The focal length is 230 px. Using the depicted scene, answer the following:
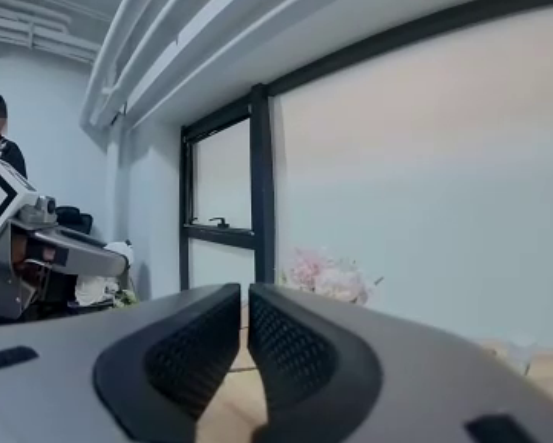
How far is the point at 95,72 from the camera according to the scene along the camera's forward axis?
1.07 m

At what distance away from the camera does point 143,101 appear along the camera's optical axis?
5.436 feet

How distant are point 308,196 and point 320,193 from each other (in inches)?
2.87

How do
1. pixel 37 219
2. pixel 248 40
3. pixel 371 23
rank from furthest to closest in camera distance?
pixel 248 40, pixel 371 23, pixel 37 219

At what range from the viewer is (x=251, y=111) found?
1280 millimetres

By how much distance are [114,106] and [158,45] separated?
1.03 meters

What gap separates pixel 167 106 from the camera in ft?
5.04

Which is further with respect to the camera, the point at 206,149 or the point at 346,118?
the point at 206,149

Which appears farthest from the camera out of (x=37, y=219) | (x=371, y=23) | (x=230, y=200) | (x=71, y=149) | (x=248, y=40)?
(x=71, y=149)

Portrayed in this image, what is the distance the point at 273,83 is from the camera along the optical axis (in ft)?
3.94

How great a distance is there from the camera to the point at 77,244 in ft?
0.63

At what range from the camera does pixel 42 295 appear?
186 millimetres

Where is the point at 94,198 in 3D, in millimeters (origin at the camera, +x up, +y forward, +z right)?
(177, 2066, -1983)

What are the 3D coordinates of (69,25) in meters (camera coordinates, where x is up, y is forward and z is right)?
(1.957, 1.255, -2.119)

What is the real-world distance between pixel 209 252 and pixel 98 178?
1.64m

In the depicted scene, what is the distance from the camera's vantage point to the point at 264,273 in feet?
4.21

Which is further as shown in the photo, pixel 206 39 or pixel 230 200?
pixel 230 200

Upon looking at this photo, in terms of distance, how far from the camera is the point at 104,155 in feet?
6.94

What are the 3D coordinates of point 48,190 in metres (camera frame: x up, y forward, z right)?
(0.205, 1.698, -2.331)

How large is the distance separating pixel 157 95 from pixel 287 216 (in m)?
1.48

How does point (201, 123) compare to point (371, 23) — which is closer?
point (371, 23)

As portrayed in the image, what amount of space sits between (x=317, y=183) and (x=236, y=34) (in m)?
0.89

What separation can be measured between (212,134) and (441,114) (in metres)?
1.49
